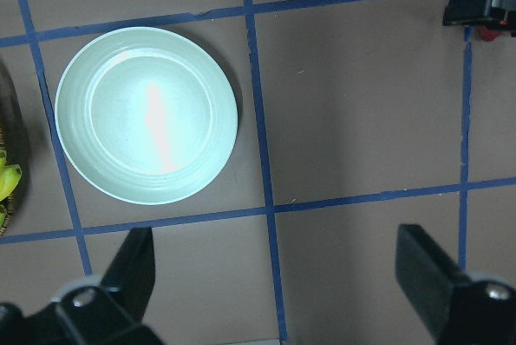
(1) Determine the axial distance between the fingertips and the plate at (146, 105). A rough figure will do.
Solution: 0.30 m
(2) how much sideways and how much vertical for the gripper to target the plate
A rough figure will do.
Solution: Left: 0.13 m; up: 0.01 m
